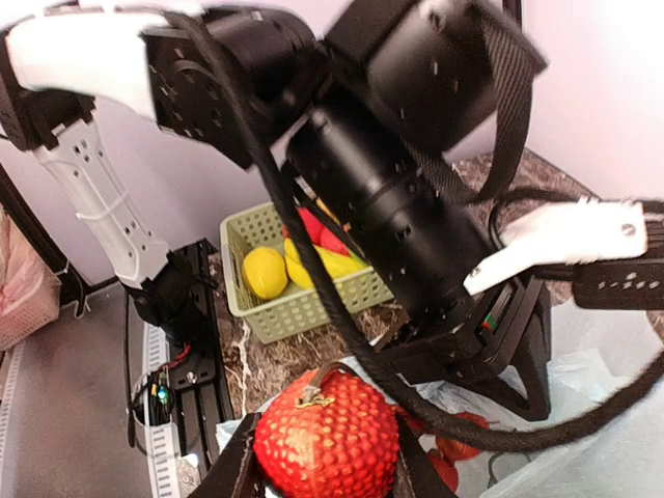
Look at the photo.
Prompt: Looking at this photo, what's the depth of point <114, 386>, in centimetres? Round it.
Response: 45 cm

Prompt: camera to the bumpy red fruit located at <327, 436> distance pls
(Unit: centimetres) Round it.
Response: 6 cm

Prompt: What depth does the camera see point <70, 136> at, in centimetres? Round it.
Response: 26 cm

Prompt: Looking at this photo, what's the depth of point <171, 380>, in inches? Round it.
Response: 17 in

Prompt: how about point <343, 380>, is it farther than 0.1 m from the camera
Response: No

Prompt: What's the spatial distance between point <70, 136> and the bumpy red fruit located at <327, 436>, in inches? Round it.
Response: 13 in

